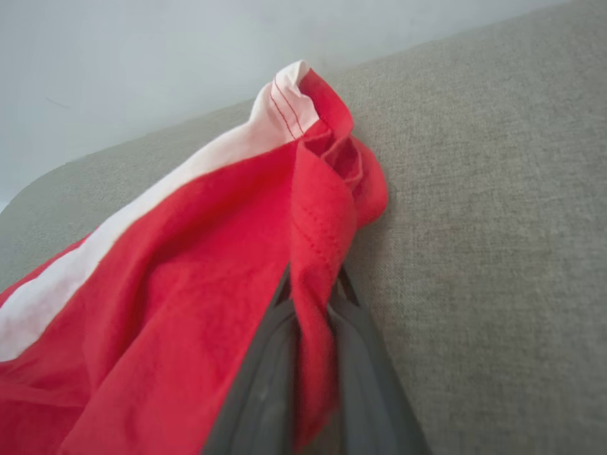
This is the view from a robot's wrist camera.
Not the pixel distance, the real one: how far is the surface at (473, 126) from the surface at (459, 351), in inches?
About 4 in.
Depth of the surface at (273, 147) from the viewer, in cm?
About 16 cm.
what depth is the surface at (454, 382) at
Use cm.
About 8 cm.
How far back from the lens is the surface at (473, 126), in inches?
About 5 in.
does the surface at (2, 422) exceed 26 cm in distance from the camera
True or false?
False.
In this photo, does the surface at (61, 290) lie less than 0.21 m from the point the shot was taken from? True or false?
True.
